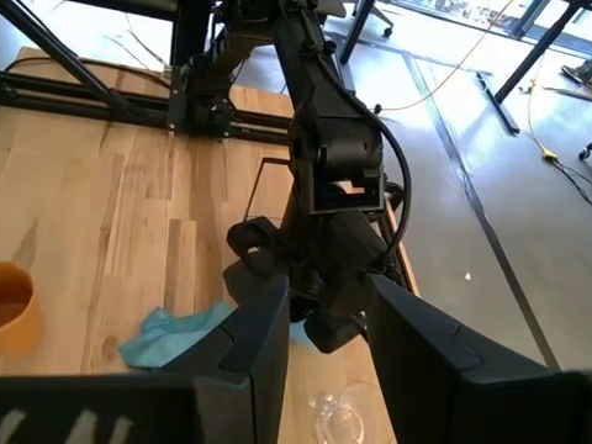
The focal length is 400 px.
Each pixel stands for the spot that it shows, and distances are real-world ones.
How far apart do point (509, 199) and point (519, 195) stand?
0.412ft

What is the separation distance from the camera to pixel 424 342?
2.75 inches

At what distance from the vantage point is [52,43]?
2.142 feet

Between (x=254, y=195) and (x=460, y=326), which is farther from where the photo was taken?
(x=254, y=195)

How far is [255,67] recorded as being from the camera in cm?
265.4

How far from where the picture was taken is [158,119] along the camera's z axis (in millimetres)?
799

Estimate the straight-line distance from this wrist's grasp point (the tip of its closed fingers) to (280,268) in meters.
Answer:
0.286

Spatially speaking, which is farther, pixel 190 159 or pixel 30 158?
pixel 190 159

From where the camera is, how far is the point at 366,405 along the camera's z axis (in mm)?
543

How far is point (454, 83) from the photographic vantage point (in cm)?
347.3

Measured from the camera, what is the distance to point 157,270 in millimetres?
621

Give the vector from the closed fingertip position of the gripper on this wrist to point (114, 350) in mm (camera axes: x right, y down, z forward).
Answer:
(-252, 153, 421)

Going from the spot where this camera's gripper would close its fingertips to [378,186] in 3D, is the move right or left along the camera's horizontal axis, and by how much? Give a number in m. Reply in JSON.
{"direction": "right", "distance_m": 0.063}

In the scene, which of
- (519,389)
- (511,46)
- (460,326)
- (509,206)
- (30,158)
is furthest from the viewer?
(511,46)

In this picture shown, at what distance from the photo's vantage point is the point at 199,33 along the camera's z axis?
41.07 inches

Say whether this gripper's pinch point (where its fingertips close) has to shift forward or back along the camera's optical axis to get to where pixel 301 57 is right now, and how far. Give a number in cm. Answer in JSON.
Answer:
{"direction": "forward", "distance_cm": 28.7}

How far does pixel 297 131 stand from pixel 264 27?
204mm

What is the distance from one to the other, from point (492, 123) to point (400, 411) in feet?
11.887

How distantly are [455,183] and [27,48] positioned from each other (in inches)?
94.19

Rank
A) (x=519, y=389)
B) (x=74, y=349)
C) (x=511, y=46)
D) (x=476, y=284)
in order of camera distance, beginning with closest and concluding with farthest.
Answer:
(x=519, y=389) < (x=74, y=349) < (x=476, y=284) < (x=511, y=46)

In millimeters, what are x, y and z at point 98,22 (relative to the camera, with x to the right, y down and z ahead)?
(-1175, -1182, 2352)

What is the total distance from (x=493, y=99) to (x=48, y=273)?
12.339ft

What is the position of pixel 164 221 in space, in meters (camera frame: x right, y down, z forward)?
(-0.223, -0.001, 0.681)

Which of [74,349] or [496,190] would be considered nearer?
[74,349]

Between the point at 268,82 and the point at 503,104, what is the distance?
86.59 inches

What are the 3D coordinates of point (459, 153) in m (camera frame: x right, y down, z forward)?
(1.153, -0.483, 2.824)

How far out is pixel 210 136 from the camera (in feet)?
2.742
